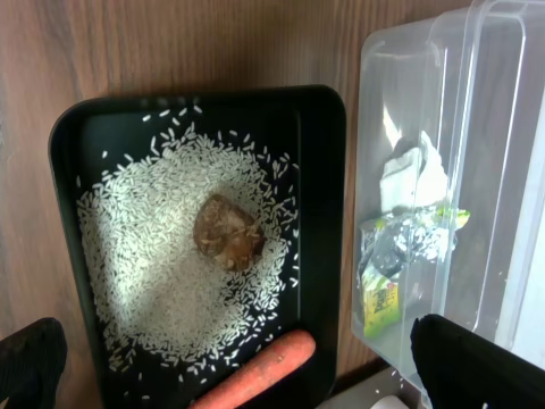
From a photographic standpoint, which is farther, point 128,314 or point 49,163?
point 128,314

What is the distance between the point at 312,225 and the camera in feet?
1.006

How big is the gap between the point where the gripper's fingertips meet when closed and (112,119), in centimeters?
16.6

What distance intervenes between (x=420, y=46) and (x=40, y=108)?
0.823 feet

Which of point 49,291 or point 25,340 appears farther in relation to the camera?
point 49,291

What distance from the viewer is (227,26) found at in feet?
0.782

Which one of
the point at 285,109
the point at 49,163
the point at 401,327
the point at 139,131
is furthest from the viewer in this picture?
the point at 401,327

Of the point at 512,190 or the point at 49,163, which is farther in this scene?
the point at 512,190

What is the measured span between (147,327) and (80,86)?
16.6 centimetres

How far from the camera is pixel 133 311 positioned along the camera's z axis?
0.812 feet

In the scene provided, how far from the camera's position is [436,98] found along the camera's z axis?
0.866 feet

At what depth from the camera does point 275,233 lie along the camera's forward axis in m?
0.300

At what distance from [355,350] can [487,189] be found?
8.24 inches

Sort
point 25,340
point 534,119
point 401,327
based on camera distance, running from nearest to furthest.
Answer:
point 25,340 → point 534,119 → point 401,327

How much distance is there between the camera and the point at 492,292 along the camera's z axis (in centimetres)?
38.0

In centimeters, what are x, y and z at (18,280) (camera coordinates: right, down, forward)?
(-15.1, 4.5, 20.5)

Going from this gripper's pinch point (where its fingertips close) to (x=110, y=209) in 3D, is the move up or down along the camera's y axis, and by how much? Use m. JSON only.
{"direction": "up", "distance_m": 0.031}

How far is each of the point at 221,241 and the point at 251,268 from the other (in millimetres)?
60

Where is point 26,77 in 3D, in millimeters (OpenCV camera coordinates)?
(-131, -67, 184)

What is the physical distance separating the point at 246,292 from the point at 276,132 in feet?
0.425

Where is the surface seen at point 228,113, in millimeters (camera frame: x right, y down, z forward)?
(-30, -62, 251)

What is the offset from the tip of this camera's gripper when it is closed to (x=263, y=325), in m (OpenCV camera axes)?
(0.001, 0.071, 0.225)

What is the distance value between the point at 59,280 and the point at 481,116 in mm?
372

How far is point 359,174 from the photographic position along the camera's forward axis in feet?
1.115

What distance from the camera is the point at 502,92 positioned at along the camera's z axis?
33.5 centimetres

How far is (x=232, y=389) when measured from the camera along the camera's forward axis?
29.7 cm

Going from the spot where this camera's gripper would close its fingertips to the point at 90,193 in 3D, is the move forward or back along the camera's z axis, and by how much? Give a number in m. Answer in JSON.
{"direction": "forward", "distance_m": 0.119}
